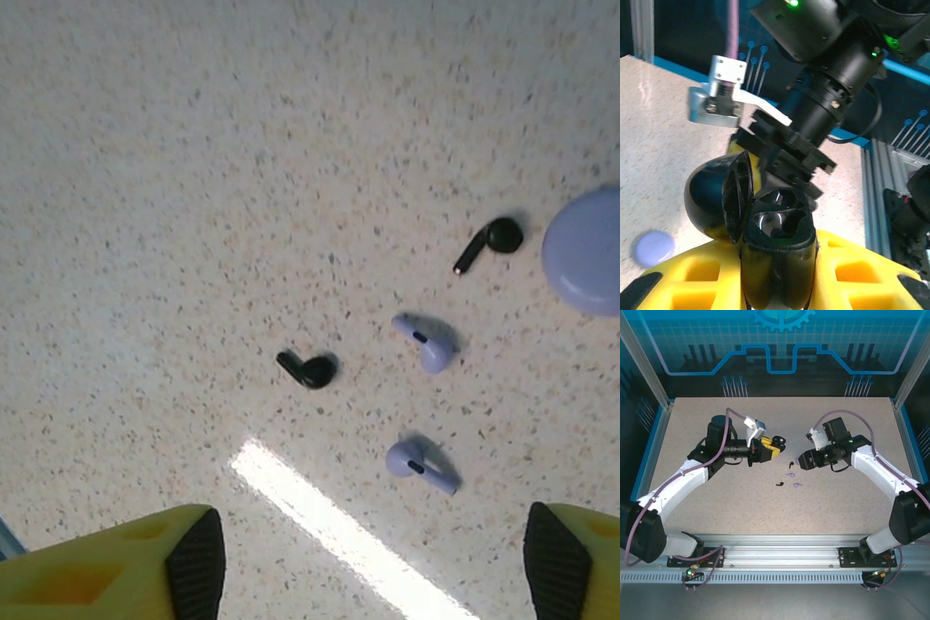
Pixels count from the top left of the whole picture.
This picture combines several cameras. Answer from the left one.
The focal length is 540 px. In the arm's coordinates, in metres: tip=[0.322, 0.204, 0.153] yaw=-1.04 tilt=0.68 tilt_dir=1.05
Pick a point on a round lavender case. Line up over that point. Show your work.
Round lavender case: at (611, 249)
Where the gripper would land: (499, 450)
Gap right in the image ≈ 0.047 m
Gap up in the image ≈ 0.076 m
Image right, in the arm's axes = (cos(yaw), sin(yaw)) = (cos(-1.04), sin(-1.04)) = (0.506, -0.862)
Image up, in the arm's axes = (-sin(yaw), cos(yaw)) = (0.862, 0.506)
Move = gap right · image right + gap up · image up = 0.047 · (0.506, -0.862) + 0.076 · (0.862, 0.506) = (0.089, -0.002) m
New position = tip + move = (0.322, 0.204) + (0.089, -0.002) = (0.411, 0.202) m
Distance to move = √(0.089² + (-0.002)²) = 0.089 m
Lined up already (within 0.02 m)? 0.089 ≥ 0.02, so no
